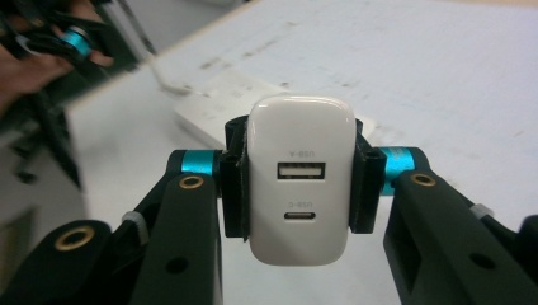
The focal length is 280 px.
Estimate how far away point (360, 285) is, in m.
0.166
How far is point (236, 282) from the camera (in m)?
0.190
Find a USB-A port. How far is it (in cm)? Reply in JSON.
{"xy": [292, 169], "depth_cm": 8.9}
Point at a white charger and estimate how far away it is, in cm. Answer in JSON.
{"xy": [301, 131], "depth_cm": 8.6}
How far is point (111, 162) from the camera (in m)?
0.335
